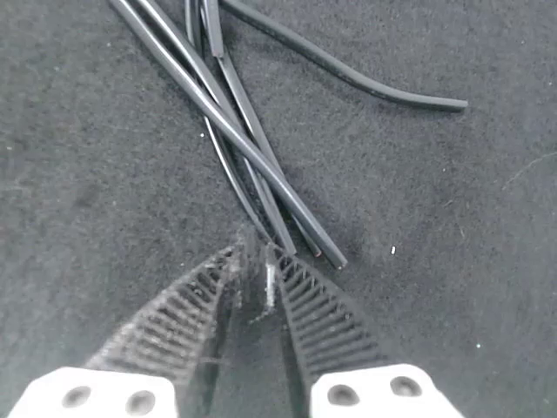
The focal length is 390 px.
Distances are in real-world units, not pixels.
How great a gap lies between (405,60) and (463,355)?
0.112 meters

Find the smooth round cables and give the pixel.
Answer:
(223, 121)

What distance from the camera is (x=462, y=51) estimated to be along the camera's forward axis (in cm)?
15.2

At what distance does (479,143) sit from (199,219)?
0.359 ft

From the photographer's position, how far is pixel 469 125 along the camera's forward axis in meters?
0.151

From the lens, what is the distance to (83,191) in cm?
12.2

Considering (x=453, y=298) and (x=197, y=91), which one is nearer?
(x=197, y=91)

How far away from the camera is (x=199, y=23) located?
12.8cm

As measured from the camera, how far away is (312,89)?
138mm

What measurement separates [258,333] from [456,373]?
0.253 ft

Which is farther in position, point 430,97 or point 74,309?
point 430,97

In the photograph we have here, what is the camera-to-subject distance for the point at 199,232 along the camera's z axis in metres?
0.129

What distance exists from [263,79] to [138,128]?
0.044 meters

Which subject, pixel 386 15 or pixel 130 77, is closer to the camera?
pixel 130 77

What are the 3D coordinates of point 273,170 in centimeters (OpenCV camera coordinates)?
(0.0, -1.1, 13.1)

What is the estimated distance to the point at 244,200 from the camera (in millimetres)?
131

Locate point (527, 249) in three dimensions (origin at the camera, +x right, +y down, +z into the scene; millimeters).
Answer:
(100, 18, 156)

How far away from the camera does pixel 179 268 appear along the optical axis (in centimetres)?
12.7
